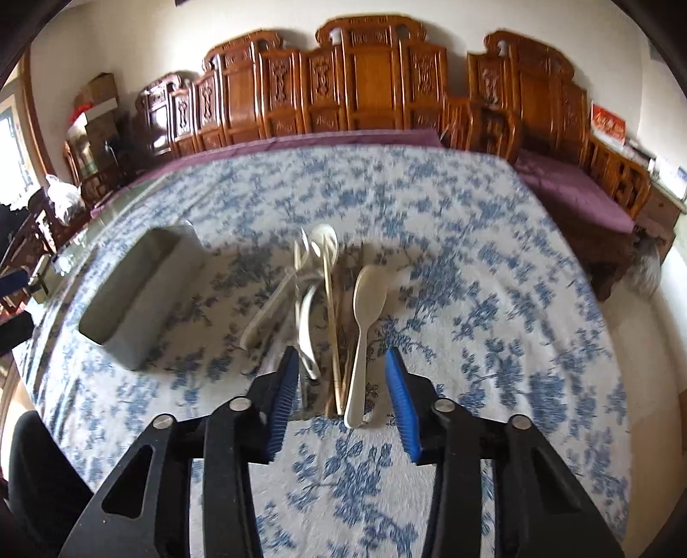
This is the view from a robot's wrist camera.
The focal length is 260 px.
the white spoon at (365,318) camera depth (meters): 0.247
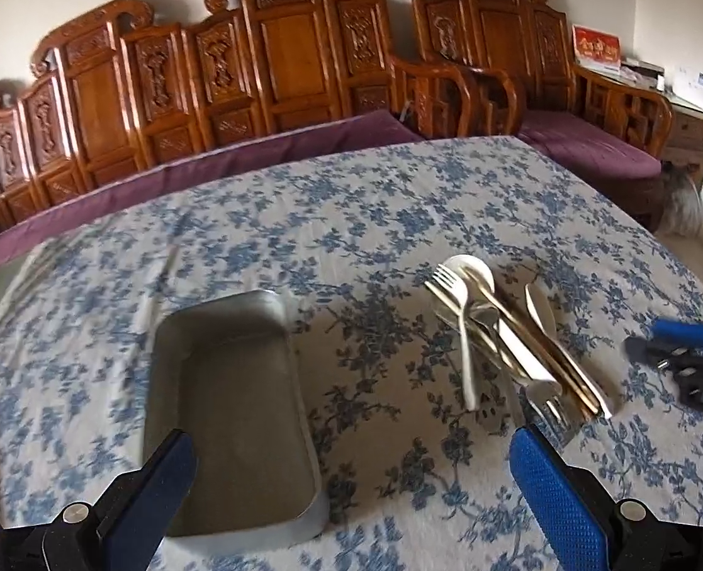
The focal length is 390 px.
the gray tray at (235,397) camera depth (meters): 0.313
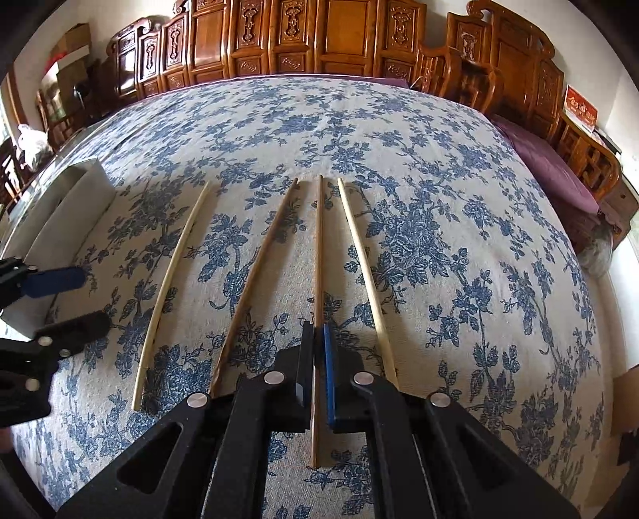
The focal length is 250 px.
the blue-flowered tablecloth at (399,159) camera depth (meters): 0.224
